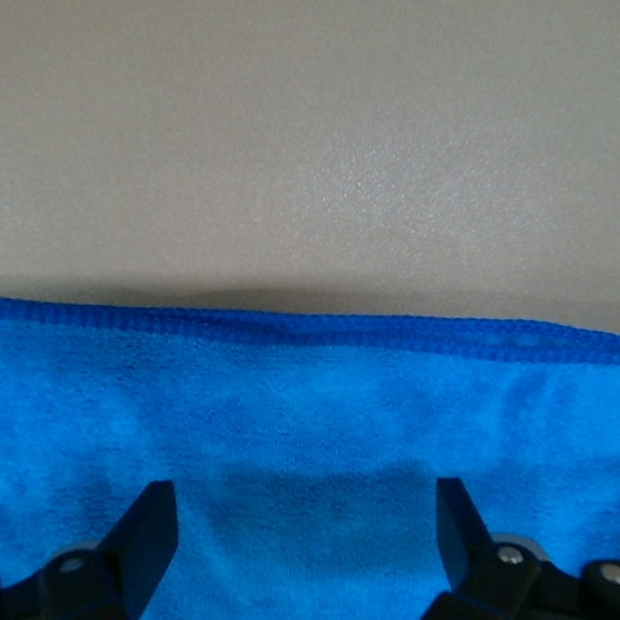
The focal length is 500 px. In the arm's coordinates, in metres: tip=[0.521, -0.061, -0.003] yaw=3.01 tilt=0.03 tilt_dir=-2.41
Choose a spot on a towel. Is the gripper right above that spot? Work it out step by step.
Towel: pixel (311, 402)
Going straight down, the gripper lands at: (306, 494)
Gap right in the image ~ 0.002 m
Gap up in the image ~ 0.032 m
Image right, in the arm's axes = (cos(yaw), sin(yaw)) = (cos(3.01), sin(3.01)) = (-0.991, 0.131)
Image up, in the arm's axes = (-sin(yaw), cos(yaw)) = (-0.131, -0.991)
Move = gap right * image right + gap up * image up = 0.002 * (-0.991, 0.131) + 0.032 * (-0.131, -0.991) = (-0.006, -0.031) m
Target = tip + move = (0.521, -0.061) + (-0.006, -0.031) = (0.515, -0.092) m
Distance to move = sqrt((-0.006)**2 + (-0.031)**2) = 0.032 m
Lined up (within 0.02 m)? 0.032 >= 0.02, so no
